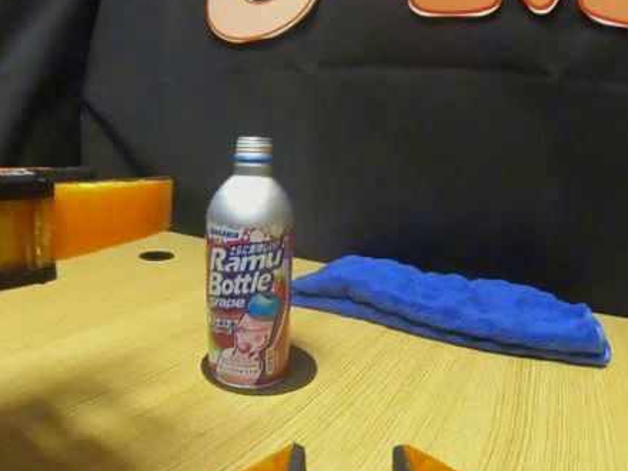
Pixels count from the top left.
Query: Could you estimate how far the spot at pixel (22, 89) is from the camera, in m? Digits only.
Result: 0.773
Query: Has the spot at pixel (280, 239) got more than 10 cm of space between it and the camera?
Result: yes
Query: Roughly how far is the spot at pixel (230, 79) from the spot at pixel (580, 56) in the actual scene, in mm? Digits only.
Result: 514
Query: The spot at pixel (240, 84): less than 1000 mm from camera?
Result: yes
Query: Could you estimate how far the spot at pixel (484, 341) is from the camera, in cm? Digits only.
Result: 40.5
